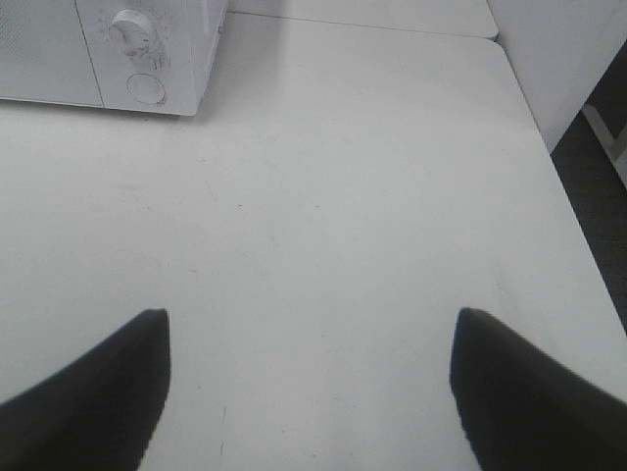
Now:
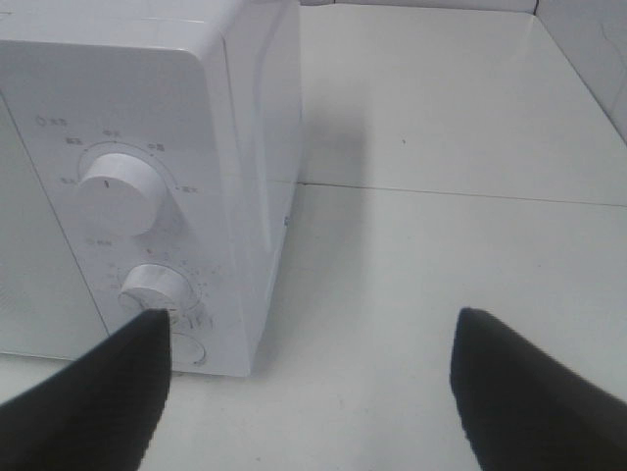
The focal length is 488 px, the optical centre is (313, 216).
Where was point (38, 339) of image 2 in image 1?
[42, 82]
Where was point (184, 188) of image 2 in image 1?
out of view
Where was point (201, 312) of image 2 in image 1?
[162, 54]
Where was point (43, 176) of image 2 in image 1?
out of view
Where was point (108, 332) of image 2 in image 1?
[95, 73]
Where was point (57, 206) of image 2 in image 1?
out of view
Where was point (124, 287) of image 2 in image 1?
[113, 22]
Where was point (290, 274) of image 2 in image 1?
[223, 69]
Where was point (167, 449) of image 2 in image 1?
[141, 156]
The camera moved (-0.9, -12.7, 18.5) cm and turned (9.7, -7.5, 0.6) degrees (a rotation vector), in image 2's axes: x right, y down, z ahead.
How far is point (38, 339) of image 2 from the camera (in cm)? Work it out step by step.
In image 1: (42, 82)
Lens distortion: small
Corrected for the turn = (42, 82) rotated by (-9.7, 7.5, -0.6) degrees = (126, 175)
Parallax in y = 175 - 339 = -164 px
Pixels from centre = 175 - 216 = -41 px
Depth = (focal length * move down - pixels from centre * move ahead) / parallax = (488 * (-12.7) - (-41) * 18.5) / (-164) = (-6197.6 - (-758.5)) / (-164) = -5439.1 / (-164) = 33.2 cm
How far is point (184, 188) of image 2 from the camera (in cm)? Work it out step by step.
In image 1: out of view, so can't triangulate
Depth ~ 23.9 cm
